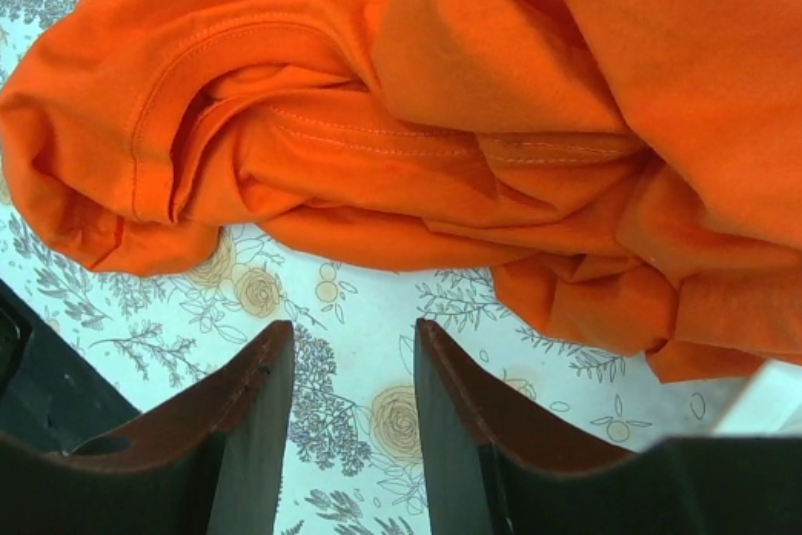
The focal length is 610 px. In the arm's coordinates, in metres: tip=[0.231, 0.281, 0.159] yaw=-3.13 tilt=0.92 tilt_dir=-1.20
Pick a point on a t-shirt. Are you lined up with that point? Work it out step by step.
T-shirt: at (481, 111)
Going straight down, the gripper lands at: (489, 288)
Offset right in the picture ≈ 0.018 m
Offset up in the picture ≈ 0.064 m
Picture right, in the arm's axes = (cos(yaw), sin(yaw)) = (cos(-3.13), sin(-3.13)) = (-1.000, -0.012)
Picture up, in the arm's axes = (-sin(yaw), cos(yaw)) = (0.012, -1.000)
Move = offset right · picture right + offset up · picture up = 0.018 · (-1.000, -0.012) + 0.064 · (0.012, -1.000) = (-0.017, -0.064) m
New position = tip + move = (0.231, 0.281) + (-0.017, -0.064) = (0.214, 0.217) m
Distance to move = √((-0.017)² + (-0.064)²) = 0.066 m
Lined up (within 0.02 m)? 0.066 ≥ 0.02, so no
